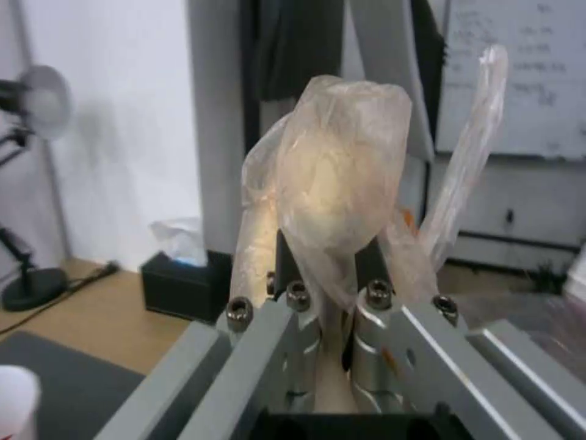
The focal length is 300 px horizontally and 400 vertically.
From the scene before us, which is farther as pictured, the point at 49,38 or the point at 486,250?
the point at 486,250

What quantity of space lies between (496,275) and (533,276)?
280mm

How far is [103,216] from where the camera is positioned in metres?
0.92

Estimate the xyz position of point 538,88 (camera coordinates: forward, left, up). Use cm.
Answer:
(211.3, -175.2, 71.0)

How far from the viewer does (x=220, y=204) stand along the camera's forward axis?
87.3 cm

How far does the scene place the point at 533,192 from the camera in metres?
2.44

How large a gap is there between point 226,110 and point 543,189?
8.929ft

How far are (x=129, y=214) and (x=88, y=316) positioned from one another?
236 mm

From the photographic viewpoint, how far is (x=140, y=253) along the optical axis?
2.989ft

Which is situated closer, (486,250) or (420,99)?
(420,99)

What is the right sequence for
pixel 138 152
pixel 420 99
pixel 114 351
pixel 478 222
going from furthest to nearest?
pixel 478 222 → pixel 420 99 → pixel 138 152 → pixel 114 351

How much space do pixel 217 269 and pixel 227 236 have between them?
0.600 feet

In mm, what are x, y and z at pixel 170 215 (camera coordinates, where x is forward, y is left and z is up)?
(836, 349, 12)

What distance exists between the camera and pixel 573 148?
213.4 cm

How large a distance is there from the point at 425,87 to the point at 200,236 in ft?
4.01

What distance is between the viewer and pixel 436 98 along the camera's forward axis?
4.898 ft

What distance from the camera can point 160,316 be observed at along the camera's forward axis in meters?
0.77

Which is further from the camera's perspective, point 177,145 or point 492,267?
point 492,267

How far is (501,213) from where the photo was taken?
8.367ft

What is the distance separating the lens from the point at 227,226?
925 millimetres

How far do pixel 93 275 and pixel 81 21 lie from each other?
20.95 inches

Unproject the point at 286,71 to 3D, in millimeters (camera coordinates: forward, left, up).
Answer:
(869, 22, 328)

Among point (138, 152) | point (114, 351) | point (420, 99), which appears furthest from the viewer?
point (420, 99)
